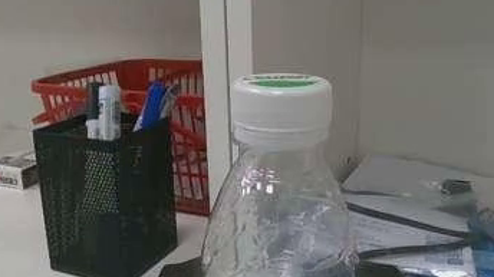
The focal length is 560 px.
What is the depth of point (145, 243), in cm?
41.7
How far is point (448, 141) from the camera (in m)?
0.562
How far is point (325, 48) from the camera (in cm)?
48.1
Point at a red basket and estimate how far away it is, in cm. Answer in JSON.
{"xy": [63, 92], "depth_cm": 52.3}
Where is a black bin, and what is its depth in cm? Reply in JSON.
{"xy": [105, 190], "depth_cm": 38.4}
